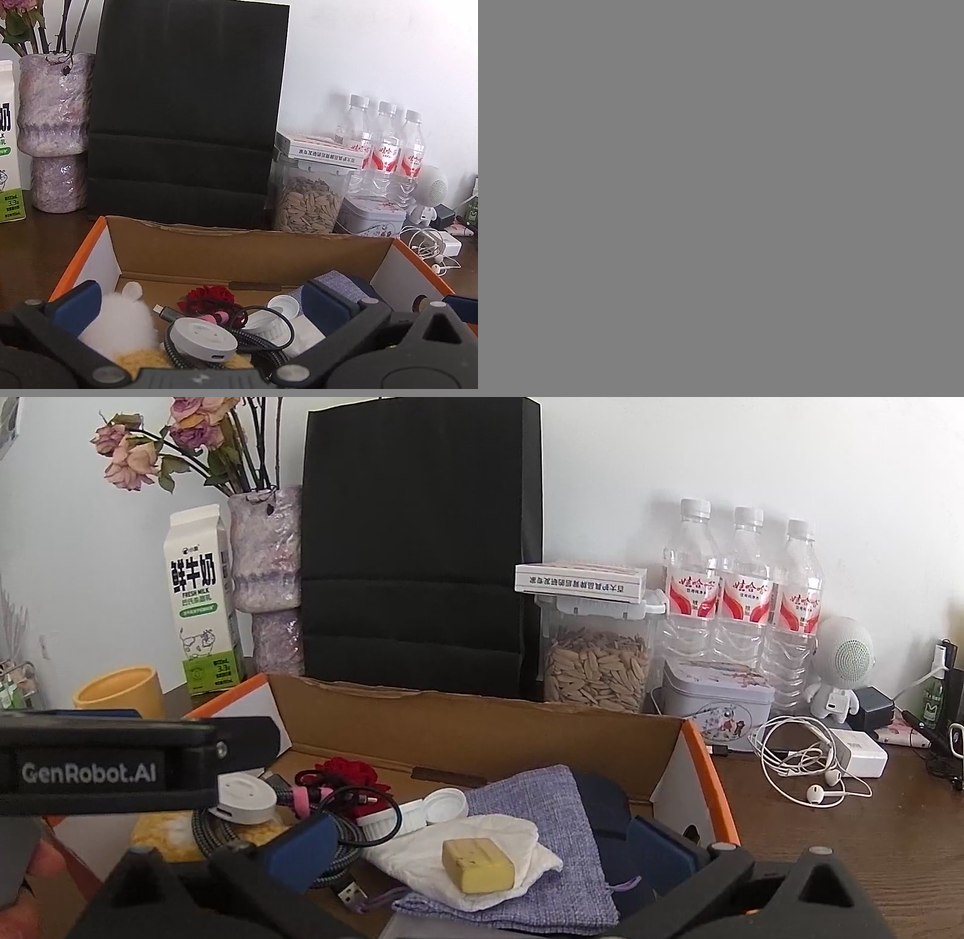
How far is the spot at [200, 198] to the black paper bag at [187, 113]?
around 4.7 inches
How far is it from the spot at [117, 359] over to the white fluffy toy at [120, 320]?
around 1.3 inches
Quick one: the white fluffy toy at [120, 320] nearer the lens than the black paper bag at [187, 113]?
yes
